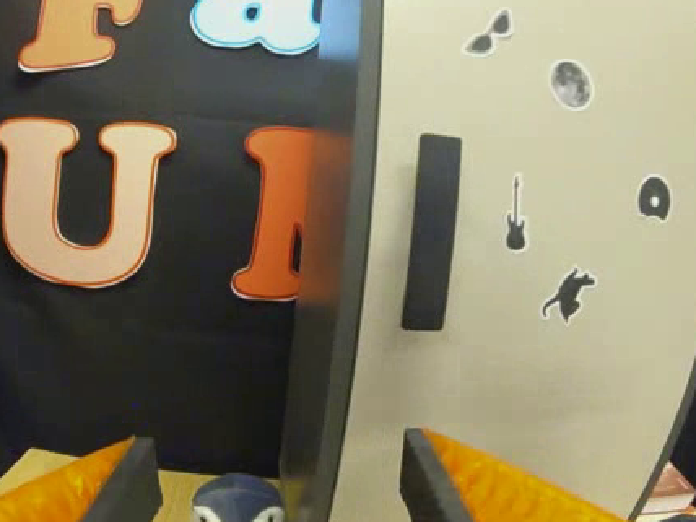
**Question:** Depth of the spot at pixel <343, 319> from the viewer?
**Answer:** Its depth is about 0.392 meters.

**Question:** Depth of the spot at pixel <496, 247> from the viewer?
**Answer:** Its depth is about 0.398 meters.

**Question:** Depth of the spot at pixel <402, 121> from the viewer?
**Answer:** Its depth is about 0.376 meters.

